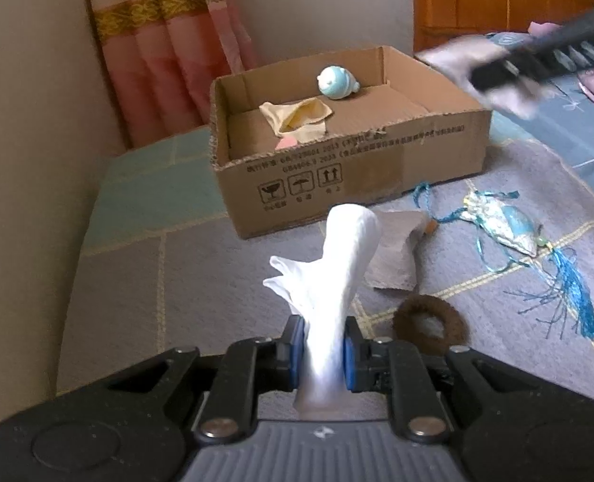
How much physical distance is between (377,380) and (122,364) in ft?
0.72

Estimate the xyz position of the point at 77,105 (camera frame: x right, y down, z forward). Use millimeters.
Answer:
(-349, -211, 448)

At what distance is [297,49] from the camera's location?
1.07 m

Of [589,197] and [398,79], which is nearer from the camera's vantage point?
[589,197]

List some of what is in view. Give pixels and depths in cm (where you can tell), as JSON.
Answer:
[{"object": "white cloth", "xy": [337, 272], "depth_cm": 14.5}, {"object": "worktop", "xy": [138, 292], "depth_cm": 28.6}, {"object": "brown hair ring", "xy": [432, 325]}, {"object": "blue tasselled sachet", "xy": [517, 232], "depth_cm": 24.9}, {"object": "pale blue round toy", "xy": [337, 83], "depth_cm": 43.2}, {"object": "cream cloth", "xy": [299, 118], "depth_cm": 39.8}]

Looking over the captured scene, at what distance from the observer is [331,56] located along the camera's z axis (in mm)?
449

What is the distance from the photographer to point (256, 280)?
0.28m

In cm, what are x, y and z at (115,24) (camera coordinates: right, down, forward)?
(-37.2, -43.0, 54.0)

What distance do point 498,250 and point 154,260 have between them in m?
0.30

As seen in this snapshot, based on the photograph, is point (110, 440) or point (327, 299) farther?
point (327, 299)

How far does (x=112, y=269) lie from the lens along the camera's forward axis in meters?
0.31

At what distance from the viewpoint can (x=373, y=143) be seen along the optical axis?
0.894 ft

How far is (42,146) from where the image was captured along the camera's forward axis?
0.32 metres

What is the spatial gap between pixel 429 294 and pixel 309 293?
112 millimetres

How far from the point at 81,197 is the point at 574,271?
555 millimetres

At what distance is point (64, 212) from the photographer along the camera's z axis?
35.1 cm

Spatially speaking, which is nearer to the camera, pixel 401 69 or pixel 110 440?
pixel 110 440

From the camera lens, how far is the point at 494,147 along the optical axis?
361 millimetres
